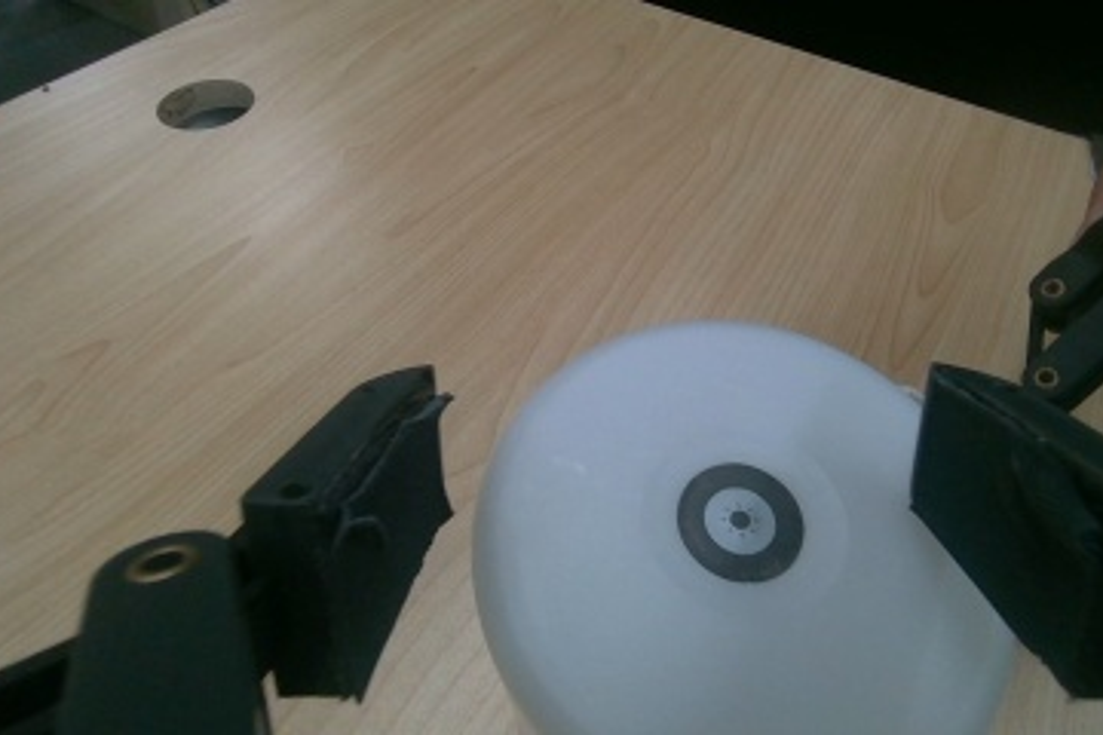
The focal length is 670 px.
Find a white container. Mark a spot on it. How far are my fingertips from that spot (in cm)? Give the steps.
Where the fingertips would meet: at (663, 412), depth ≈ 11.4 cm
White container: at (721, 589), depth ≈ 9.7 cm
Ahead = object depth - fingertip depth = 9.7 - 11.4 = -1.7 cm
Right of the fingertips ≈ 0.7 cm
Down from the fingertips ≈ 2.5 cm
Total distance = sqrt(ahead^2 + right^2 + down^2) = sqrt((-1.7)^2 + 0.7^2 + 2.5^2) = 3.1 cm
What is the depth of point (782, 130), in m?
0.375
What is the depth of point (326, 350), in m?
0.266
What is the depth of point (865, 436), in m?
0.114
